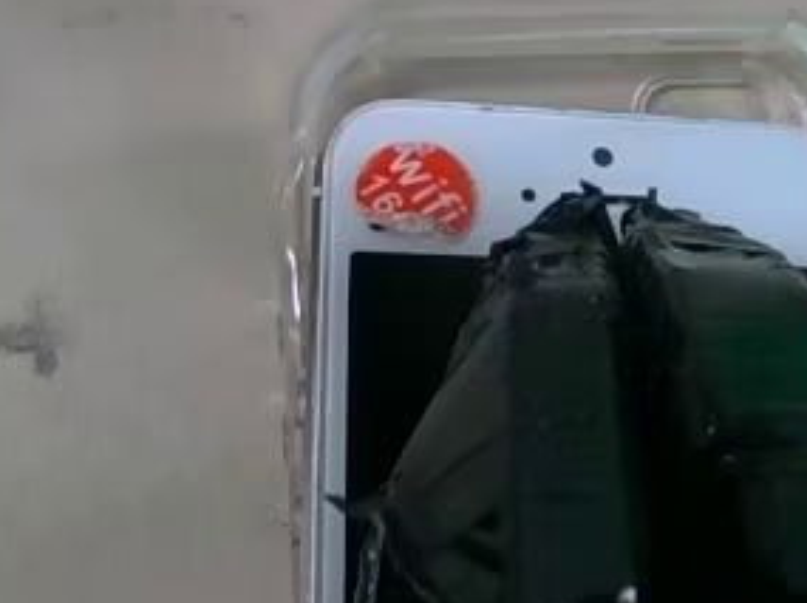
The physical width of the small red round sticker comes out to 1.1 cm.
The camera is separated from the small red round sticker by 10.4 cm.
